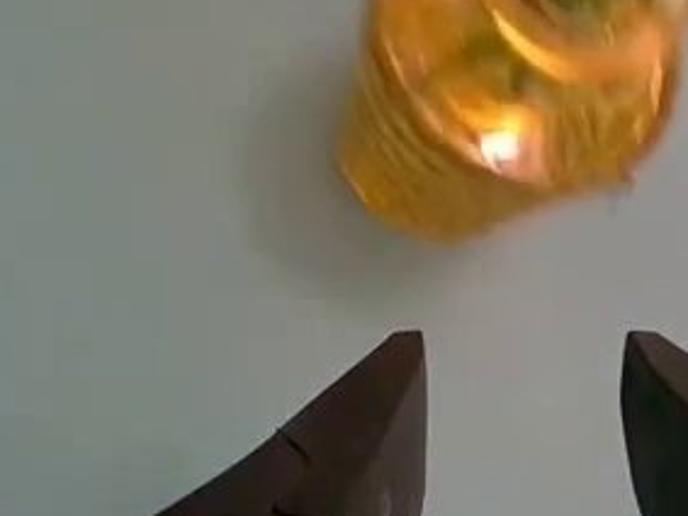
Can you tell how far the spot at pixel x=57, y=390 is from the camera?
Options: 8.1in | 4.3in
8.1in

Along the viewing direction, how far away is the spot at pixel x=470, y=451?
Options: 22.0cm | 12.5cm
22.0cm

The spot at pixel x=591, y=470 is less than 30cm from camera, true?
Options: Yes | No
Yes

